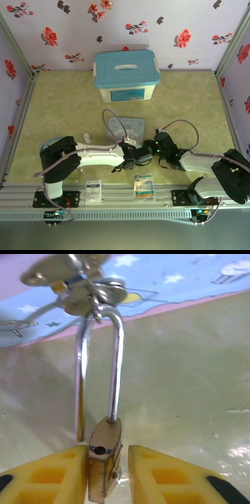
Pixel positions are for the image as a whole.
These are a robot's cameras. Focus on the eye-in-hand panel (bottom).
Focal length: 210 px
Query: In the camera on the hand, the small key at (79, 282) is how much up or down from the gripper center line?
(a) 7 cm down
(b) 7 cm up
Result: b
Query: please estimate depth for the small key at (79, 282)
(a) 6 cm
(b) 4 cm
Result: a
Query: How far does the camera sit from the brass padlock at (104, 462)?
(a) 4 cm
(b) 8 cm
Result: b
